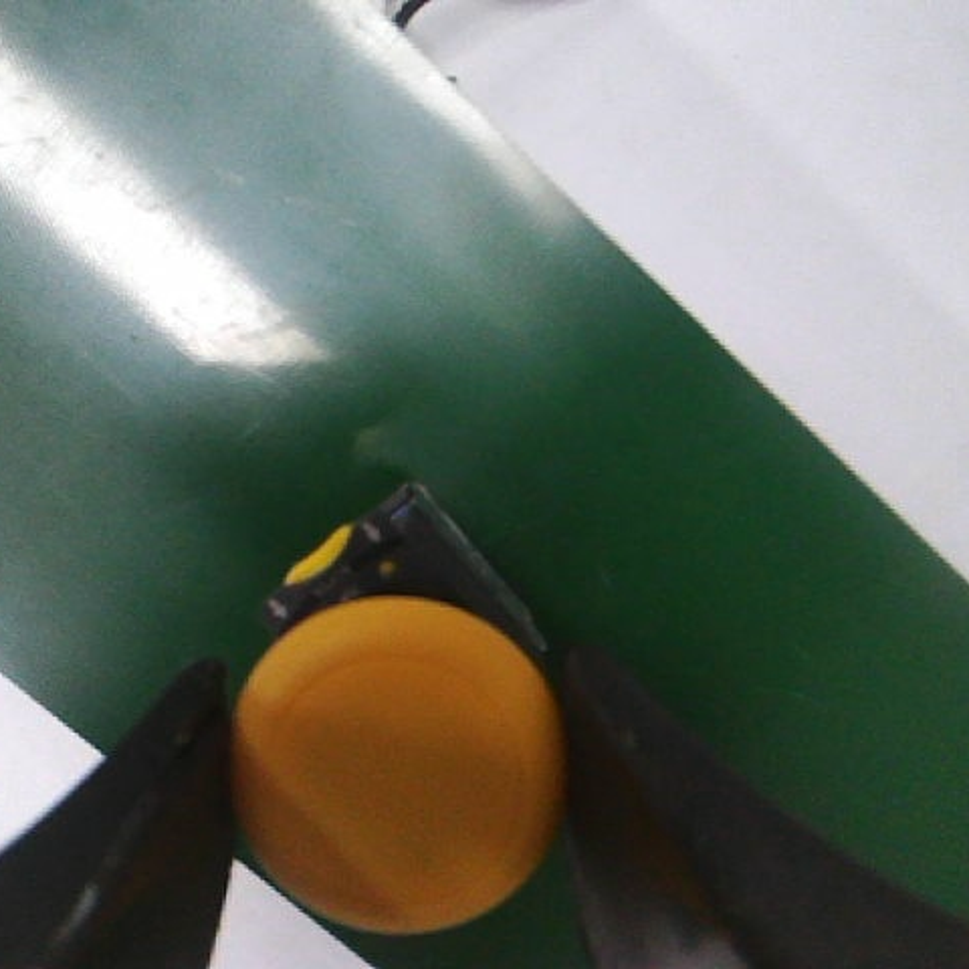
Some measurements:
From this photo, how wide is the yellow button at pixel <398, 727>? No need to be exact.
3 cm
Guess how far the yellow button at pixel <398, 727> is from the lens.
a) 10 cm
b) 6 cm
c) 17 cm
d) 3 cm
a
